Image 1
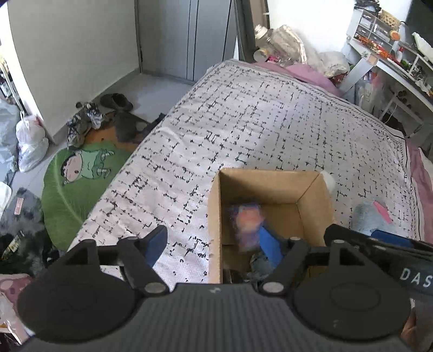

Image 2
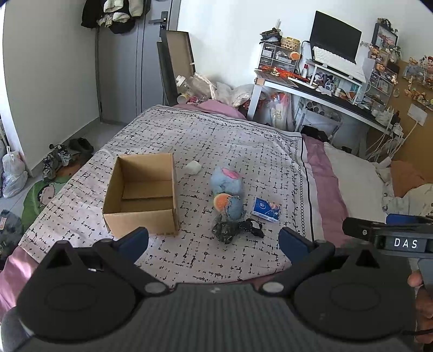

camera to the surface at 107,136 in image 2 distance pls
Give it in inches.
Depth: 61.3 inches.

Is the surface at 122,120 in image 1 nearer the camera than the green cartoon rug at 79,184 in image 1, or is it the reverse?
The green cartoon rug at 79,184 in image 1 is closer to the camera.

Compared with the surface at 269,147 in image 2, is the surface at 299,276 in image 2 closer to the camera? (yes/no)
Yes

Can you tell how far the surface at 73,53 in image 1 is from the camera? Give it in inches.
Roughly 30.6 inches.

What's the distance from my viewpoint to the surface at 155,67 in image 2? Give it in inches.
It's roughly 52.5 inches from the lens.

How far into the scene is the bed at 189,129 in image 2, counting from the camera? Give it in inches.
Depth: 32.0 inches.

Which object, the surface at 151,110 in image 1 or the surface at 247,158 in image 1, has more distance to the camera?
I'd go with the surface at 151,110 in image 1.

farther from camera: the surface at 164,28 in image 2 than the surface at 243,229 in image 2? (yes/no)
Yes

